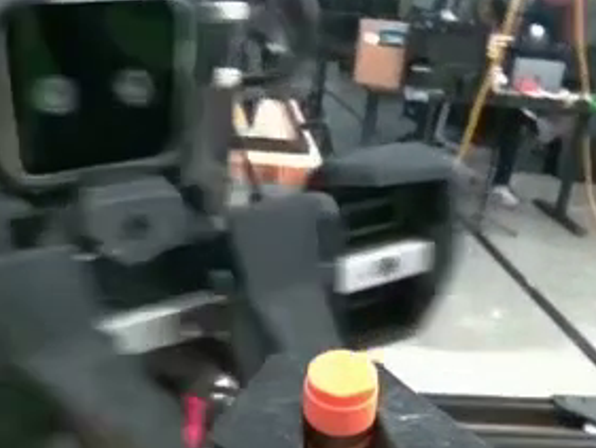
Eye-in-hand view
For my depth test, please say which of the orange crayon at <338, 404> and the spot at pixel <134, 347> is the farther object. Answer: The spot at pixel <134, 347> is farther.
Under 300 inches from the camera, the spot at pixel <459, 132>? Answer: yes
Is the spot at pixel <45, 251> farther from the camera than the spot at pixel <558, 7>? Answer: no
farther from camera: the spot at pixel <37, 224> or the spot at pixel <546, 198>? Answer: I'd go with the spot at pixel <546, 198>.
